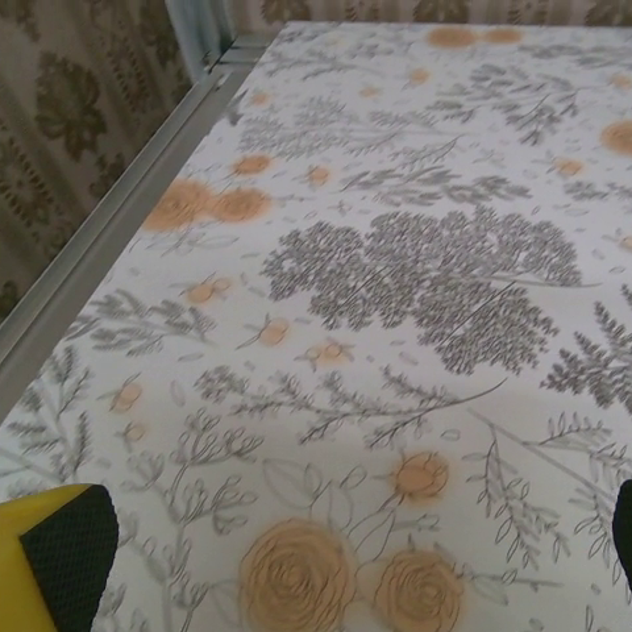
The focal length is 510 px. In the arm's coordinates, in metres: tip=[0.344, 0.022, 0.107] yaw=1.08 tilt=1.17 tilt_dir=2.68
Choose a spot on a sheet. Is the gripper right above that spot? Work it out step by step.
Sheet: pixel (444, 295)
Where the gripper would land: (381, 612)
Offset right in the image ≈ 0.035 m
Offset up in the image ≈ 0.132 m
Image right, in the arm's axes = (cos(yaw), sin(yaw)) = (cos(1.08), sin(1.08)) = (0.471, 0.882)
Image up, in the arm's axes = (-sin(yaw), cos(yaw)) = (-0.882, 0.471)
Move = offset right × image right + offset up × image up = 0.035 × (0.471, 0.882) + 0.132 × (-0.882, 0.471) = (-0.100, 0.093) m
Target = tip + move = (0.344, 0.022) + (-0.100, 0.093) = (0.244, 0.115) m
Length of the move = √((-0.100)² + 0.093²) = 0.137 m
Lined up (within 0.02 m)? 0.137 ≥ 0.02, so no
